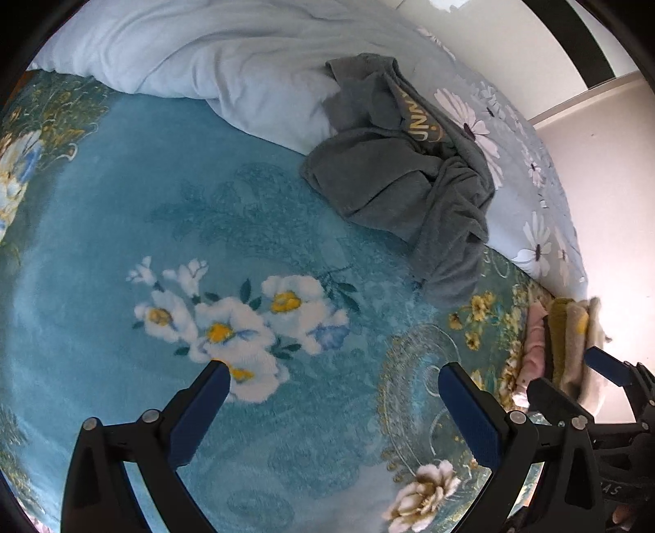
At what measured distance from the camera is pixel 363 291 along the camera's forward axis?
29.7 cm

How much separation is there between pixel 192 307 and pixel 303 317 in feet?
0.387

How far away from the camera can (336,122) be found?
0.257 m

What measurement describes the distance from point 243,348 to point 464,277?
0.277 meters

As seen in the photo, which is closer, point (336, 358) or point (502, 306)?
point (336, 358)

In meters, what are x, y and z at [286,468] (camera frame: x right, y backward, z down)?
(-0.051, -0.228, 0.204)

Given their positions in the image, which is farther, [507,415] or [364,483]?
[364,483]

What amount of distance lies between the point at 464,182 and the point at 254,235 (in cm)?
26.1

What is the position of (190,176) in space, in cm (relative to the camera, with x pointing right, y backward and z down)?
(-15.9, -23.3, -12.4)

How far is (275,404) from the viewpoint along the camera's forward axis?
0.788ft

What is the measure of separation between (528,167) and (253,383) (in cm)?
82.2

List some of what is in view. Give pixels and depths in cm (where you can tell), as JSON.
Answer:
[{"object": "pale blue daisy duvet", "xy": [254, 74]}, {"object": "teal floral blanket", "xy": [205, 228], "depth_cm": 23.7}, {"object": "crumpled dark grey garment", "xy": [410, 180], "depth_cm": 26.1}]

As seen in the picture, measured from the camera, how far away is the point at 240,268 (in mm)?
249

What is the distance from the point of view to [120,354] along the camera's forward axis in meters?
0.182

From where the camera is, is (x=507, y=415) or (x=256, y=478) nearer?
(x=507, y=415)

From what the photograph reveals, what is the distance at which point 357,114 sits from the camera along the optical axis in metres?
0.252

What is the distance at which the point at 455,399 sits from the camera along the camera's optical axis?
88mm

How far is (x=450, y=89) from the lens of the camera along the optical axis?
37.3cm
